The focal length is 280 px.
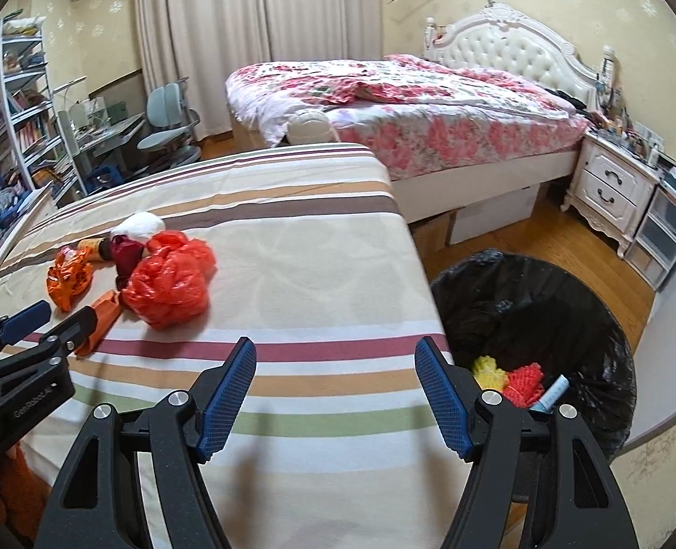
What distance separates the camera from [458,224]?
105.9 centimetres

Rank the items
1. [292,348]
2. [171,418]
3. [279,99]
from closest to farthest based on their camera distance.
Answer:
1. [171,418]
2. [292,348]
3. [279,99]

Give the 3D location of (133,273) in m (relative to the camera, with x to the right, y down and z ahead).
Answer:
(-0.124, 0.000, 0.139)

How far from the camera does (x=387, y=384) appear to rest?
13.3 cm

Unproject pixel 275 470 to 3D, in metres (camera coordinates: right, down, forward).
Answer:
(-0.028, 0.088, 0.103)

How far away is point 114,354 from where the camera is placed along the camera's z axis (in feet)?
0.466

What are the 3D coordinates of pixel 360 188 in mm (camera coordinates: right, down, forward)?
(22, -86, 272)

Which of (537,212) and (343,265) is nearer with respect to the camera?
(343,265)

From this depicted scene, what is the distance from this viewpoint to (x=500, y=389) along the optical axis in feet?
0.886

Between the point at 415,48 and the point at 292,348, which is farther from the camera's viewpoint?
the point at 415,48

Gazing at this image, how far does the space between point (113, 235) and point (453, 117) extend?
817mm

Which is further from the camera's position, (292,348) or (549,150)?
(549,150)

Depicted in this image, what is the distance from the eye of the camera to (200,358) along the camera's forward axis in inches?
5.66

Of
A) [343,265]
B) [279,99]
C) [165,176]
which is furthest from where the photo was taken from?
[279,99]

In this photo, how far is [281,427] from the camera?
0.118m

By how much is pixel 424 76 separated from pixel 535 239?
0.958 m

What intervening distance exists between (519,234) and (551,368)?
114.3cm

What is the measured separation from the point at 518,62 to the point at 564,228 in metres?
1.331

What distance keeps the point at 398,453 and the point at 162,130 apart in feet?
8.984

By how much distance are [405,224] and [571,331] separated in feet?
0.835

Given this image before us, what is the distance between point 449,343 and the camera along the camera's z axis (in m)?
0.303

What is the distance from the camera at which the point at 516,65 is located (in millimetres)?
1363

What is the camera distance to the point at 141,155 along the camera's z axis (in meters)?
2.065
